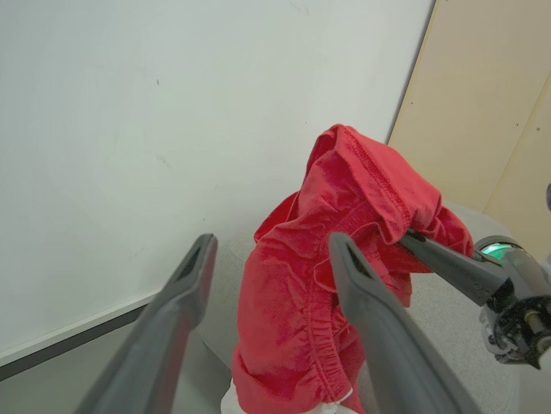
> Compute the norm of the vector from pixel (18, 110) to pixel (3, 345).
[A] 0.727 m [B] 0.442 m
[B] 0.442 m
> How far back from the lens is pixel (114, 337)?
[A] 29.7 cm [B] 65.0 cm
[B] 65.0 cm
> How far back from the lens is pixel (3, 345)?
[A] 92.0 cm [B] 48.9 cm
[B] 48.9 cm
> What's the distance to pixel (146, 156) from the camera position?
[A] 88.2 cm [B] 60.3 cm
[B] 60.3 cm
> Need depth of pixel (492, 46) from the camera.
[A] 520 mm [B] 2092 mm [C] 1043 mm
[C] 1043 mm
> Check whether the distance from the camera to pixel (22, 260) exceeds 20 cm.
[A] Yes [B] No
[A] Yes
